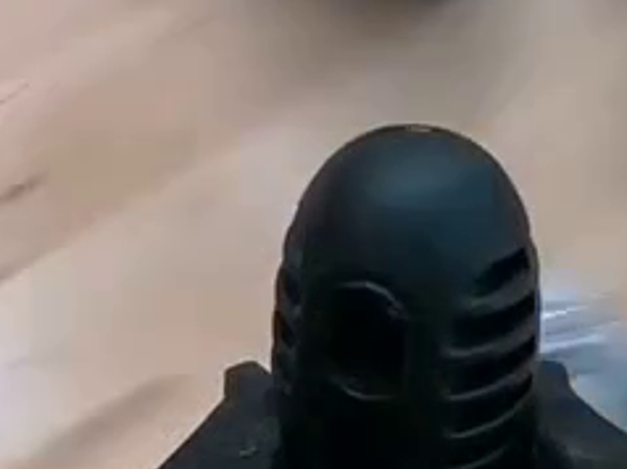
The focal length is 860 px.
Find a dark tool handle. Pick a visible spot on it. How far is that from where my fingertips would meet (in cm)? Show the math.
Where the fingertips would meet: at (408, 415), depth ~ 11.0 cm
Dark tool handle: at (409, 285), depth ~ 7.8 cm
Forward = object depth - fingertip depth = 7.8 - 11.0 = -3.2 cm
Right of the fingertips ~ -0.3 cm
Down from the fingertips ~ -1.7 cm
Total distance = sqrt(forward**2 + right**2 + down**2) = sqrt((-3.2)**2 + (-0.3)**2 + (-1.7)**2) = 3.6 cm
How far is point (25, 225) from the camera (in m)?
0.217
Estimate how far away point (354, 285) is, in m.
0.080
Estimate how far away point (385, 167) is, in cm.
8.1
